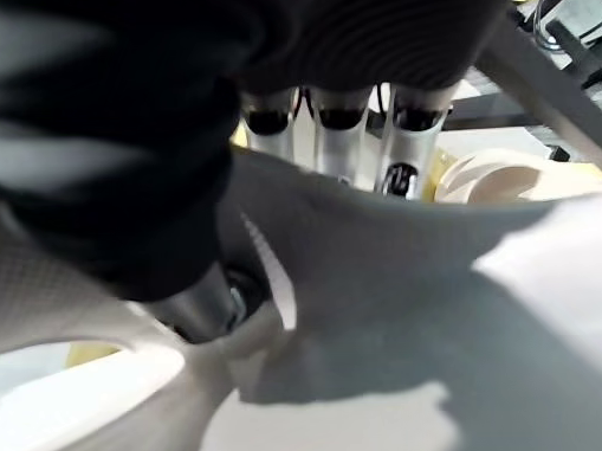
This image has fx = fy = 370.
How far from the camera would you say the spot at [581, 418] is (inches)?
3.2 inches.
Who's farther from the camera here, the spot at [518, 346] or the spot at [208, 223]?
The spot at [518, 346].
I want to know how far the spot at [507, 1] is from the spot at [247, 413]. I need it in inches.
4.3 inches.
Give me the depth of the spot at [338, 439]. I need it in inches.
3.4 inches.
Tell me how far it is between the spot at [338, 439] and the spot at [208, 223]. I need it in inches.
2.4 inches.
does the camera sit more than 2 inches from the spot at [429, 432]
Yep.
